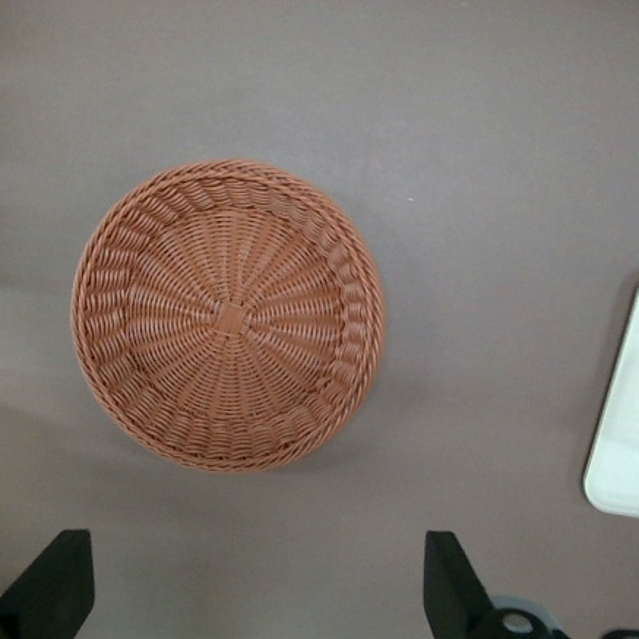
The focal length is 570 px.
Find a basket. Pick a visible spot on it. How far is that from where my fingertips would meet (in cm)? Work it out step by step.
Where the fingertips would meet: pixel (263, 540), depth ≈ 16.3 cm
Basket: pixel (228, 313), depth ≈ 57.1 cm
Ahead = object depth − fingertip depth = 57.1 − 16.3 = 40.8 cm
Right of the fingertips ≈ -6.5 cm
Down from the fingertips ≈ -9.8 cm
Distance = √(ahead² + right² + down²) = √(40.8² + (-6.5)² + (-9.8)²) = 42.5 cm
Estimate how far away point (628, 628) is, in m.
0.642
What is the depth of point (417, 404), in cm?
59.7
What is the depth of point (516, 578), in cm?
63.3
